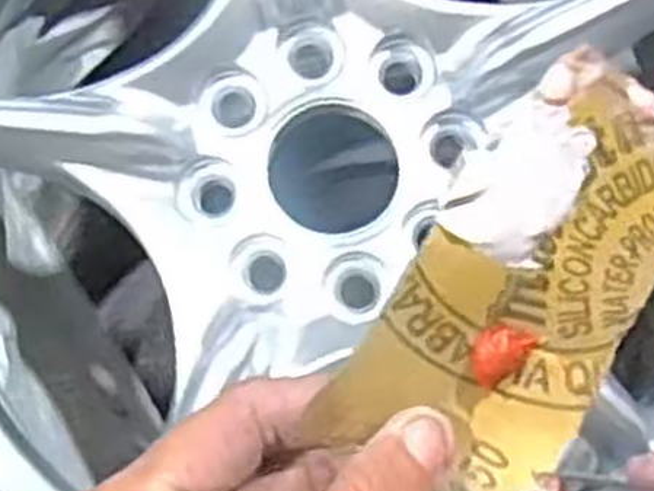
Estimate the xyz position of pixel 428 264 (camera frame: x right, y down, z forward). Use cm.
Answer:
(2.4, 0.4, 26.2)

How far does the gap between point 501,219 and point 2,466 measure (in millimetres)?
266

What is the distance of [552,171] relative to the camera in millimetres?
264

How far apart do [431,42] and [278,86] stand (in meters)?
0.07

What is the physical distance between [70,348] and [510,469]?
1.122ft

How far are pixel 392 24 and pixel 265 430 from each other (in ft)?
0.78

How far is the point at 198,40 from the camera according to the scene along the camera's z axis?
458 mm

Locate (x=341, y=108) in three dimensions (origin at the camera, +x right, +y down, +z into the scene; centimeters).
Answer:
(0.6, -5.7, 46.5)

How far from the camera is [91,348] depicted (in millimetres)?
594

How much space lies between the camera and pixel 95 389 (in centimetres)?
57.3

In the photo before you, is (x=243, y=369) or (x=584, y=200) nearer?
(x=584, y=200)

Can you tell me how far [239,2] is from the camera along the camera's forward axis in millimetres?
457

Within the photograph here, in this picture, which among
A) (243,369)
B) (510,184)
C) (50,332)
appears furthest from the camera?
(50,332)

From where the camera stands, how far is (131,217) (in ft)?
1.47

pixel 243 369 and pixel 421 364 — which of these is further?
pixel 243 369

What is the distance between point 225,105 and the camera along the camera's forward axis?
475mm

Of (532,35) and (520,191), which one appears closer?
(520,191)

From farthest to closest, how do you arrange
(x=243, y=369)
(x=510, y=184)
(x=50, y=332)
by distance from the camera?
(x=50, y=332), (x=243, y=369), (x=510, y=184)

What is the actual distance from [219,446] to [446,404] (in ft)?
0.19

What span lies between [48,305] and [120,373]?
5.5cm

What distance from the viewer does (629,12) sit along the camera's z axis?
1.483 feet

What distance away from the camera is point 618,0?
44.8 centimetres

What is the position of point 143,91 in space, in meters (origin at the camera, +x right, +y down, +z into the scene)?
(-0.074, -0.062, 0.459)
